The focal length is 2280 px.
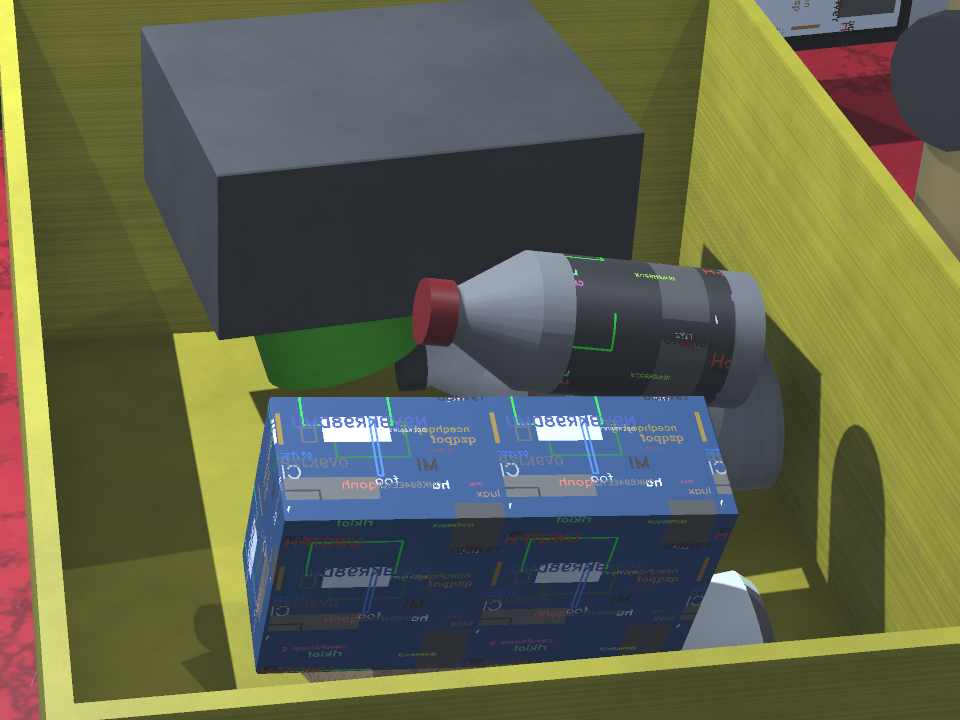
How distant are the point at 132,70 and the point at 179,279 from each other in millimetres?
133

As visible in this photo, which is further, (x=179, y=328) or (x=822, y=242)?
(x=179, y=328)

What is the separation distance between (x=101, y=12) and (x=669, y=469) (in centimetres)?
48.3

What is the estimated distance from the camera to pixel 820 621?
111.9 centimetres

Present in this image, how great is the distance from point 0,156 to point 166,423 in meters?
0.348

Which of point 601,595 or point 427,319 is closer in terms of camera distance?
point 601,595

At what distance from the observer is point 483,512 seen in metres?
0.848

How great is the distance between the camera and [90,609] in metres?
1.094

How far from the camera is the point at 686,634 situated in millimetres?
927

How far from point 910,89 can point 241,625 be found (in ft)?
1.740

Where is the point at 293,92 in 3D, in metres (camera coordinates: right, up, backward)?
(-0.089, 0.128, -1.092)

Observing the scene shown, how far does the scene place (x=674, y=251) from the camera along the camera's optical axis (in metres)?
1.358

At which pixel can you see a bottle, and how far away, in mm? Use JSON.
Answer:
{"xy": [602, 326], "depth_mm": 1010}

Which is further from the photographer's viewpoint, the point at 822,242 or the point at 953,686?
the point at 822,242

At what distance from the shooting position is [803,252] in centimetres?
115.1

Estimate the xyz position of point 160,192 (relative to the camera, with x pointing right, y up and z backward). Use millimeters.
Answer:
(-162, 85, -1153)

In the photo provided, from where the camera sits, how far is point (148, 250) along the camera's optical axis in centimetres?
128.6

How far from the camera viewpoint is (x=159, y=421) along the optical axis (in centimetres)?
123.8
